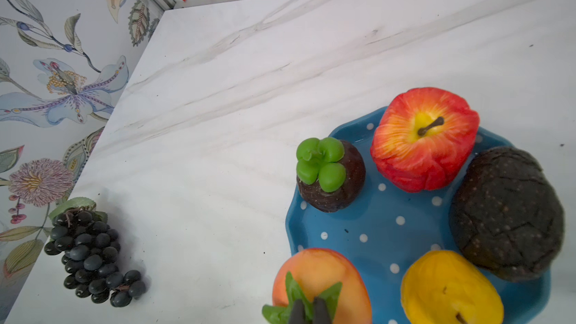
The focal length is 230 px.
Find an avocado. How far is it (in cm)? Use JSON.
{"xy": [507, 213], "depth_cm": 13.0}
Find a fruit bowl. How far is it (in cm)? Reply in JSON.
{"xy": [378, 231], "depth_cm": 20.6}
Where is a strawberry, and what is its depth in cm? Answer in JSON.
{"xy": [325, 274], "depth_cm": 10.7}
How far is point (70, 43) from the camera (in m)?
0.438
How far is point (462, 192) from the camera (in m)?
0.153
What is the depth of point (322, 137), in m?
0.267
